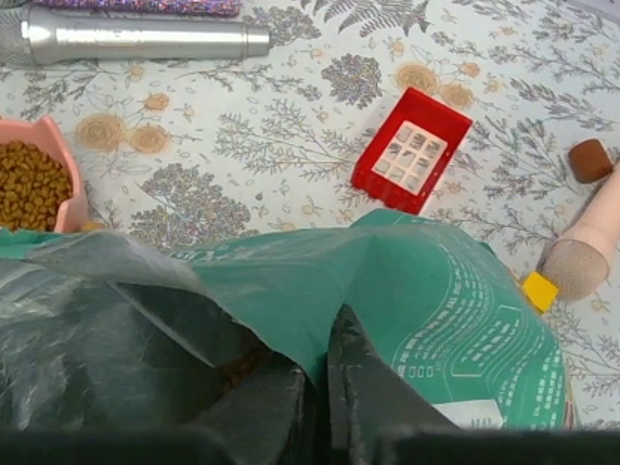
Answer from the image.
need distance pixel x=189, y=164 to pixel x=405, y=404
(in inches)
18.6 in.
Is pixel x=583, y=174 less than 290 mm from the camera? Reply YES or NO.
NO.
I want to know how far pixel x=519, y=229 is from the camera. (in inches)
21.4 in.
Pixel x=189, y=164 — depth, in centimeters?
54.0 cm.
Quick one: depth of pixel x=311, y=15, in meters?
0.628 m.
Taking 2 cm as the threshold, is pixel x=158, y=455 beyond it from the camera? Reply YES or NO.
YES.
